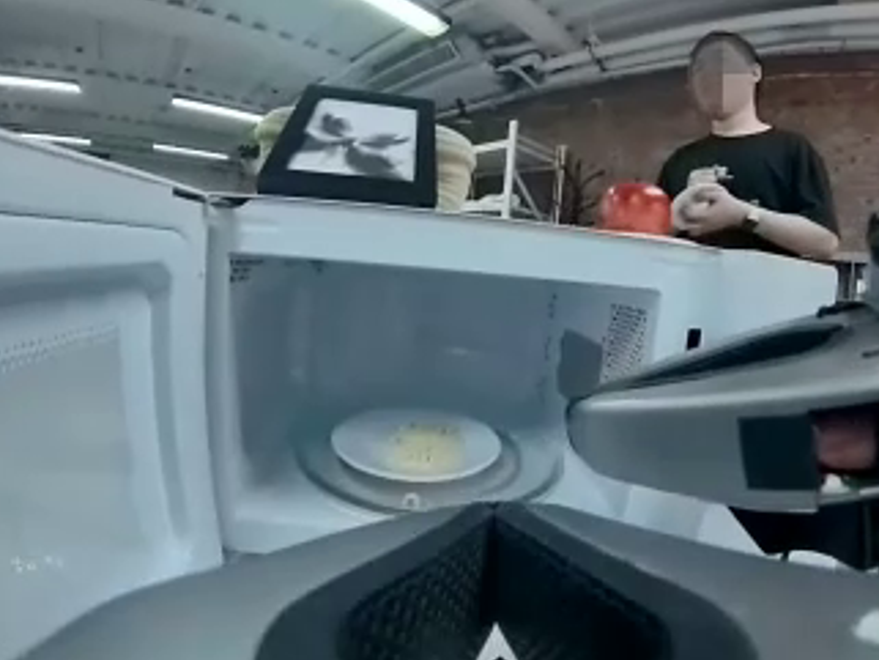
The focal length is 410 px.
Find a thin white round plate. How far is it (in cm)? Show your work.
Position in the image: (398, 445)
Edge pixels: (332, 440), (498, 452)
Apparent size = √((498 − 332)² + (452 − 440)²) = 166 px
True size ≈ 15.0 cm
Depth = focal length × true size ÷ apparent size = 410 × 15.0 ÷ 166 = 37.0 cm
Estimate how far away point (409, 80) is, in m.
3.291
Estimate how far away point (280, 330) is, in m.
0.383
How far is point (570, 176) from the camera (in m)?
3.022
